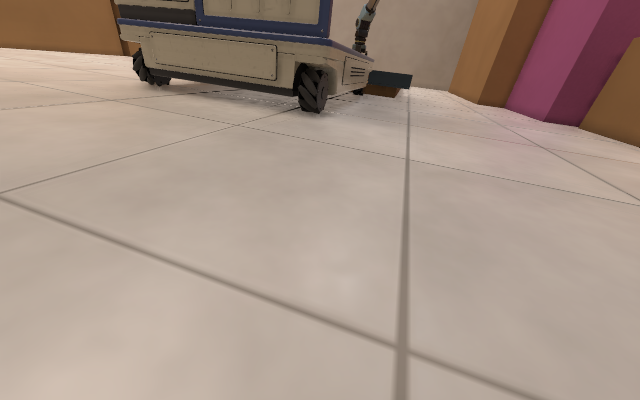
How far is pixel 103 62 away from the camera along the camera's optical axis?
1.250m

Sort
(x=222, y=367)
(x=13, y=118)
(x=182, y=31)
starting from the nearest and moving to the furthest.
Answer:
1. (x=222, y=367)
2. (x=13, y=118)
3. (x=182, y=31)

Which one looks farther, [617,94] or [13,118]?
[617,94]

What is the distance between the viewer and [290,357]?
104 mm

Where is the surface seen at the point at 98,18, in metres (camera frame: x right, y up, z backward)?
(-1.600, 1.311, -1.740)

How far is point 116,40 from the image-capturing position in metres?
1.876

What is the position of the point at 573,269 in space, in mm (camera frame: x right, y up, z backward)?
(186, -51, -177)

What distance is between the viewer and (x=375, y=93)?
1265 millimetres

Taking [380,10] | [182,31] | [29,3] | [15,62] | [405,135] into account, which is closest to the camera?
[405,135]

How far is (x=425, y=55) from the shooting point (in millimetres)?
2658

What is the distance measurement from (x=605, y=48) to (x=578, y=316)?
130.4 cm

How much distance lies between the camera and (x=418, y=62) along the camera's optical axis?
270.5 cm

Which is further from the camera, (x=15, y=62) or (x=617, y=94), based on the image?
(x=15, y=62)

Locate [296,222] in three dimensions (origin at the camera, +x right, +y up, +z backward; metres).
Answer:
(-0.019, -0.018, -0.191)

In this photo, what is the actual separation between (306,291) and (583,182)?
46.6 centimetres

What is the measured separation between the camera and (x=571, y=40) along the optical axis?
969 mm

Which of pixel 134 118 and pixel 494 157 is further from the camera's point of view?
pixel 494 157

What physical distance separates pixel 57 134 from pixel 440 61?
320.0 centimetres

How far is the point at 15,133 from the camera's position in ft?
0.949

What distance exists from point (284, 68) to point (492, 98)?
4.776 feet

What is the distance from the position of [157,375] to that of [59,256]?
103mm

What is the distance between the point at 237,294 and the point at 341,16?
3.393 metres

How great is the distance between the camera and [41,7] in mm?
1470
